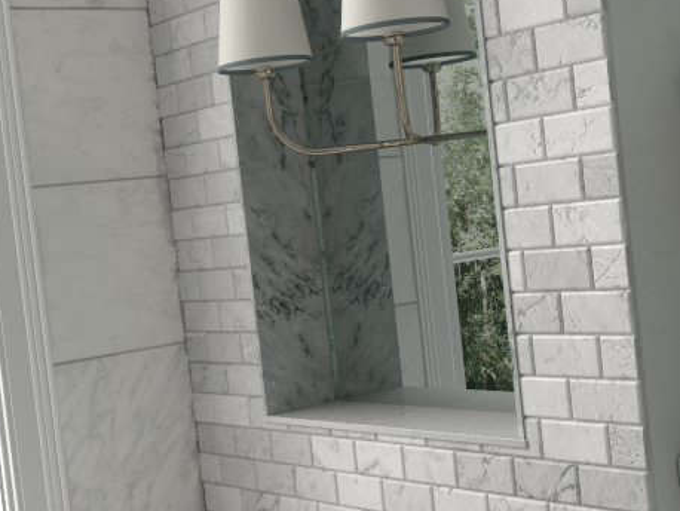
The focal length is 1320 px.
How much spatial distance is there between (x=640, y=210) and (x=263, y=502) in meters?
1.12

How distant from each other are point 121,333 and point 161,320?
10 cm

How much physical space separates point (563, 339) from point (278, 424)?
2.58 feet

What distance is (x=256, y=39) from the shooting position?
94.7 inches

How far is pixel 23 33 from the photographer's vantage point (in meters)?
2.66

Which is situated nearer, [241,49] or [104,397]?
[241,49]

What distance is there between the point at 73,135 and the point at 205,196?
0.30 metres

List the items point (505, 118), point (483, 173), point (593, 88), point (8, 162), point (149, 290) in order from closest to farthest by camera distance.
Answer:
point (593, 88) < point (505, 118) < point (483, 173) < point (8, 162) < point (149, 290)

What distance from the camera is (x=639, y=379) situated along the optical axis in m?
1.95

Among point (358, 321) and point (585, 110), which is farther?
point (358, 321)

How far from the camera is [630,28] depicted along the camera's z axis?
77.3 inches

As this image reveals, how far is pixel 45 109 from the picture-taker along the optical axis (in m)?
2.68

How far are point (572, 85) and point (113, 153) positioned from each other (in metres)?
1.15

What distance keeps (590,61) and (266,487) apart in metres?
1.18

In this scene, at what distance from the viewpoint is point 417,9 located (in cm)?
213

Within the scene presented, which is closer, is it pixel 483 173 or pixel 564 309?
pixel 564 309

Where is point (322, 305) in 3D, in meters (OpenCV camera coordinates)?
(-0.04, 0.10, 2.76)

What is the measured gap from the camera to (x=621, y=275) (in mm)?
1947

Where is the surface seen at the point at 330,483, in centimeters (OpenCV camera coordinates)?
(-2, 44, 253)

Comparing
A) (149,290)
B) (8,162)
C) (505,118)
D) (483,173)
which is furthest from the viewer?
(149,290)

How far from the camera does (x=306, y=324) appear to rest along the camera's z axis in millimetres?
2733

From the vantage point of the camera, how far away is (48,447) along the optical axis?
8.69ft

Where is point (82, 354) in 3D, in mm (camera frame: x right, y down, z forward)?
(-537, 206, 2711)
